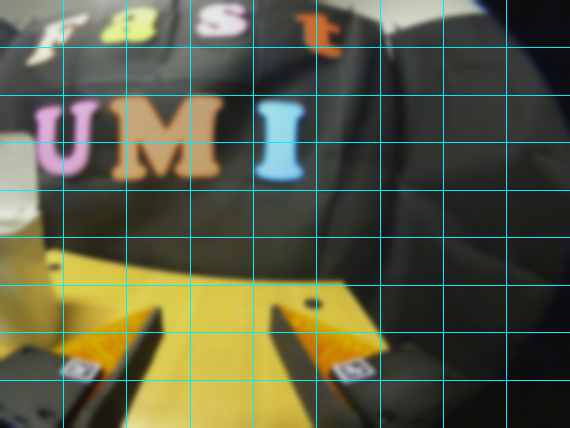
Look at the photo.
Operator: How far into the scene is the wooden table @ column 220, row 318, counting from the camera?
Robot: 508 mm
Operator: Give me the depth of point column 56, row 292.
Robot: 403 mm
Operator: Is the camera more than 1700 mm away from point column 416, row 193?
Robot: No
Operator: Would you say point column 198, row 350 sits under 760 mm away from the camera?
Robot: Yes
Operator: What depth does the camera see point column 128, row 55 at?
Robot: 550 mm
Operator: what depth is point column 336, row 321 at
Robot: 562 mm
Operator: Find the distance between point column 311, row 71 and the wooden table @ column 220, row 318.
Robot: 866 mm
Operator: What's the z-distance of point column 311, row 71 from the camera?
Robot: 699 mm
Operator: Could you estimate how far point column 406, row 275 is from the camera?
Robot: 798 mm
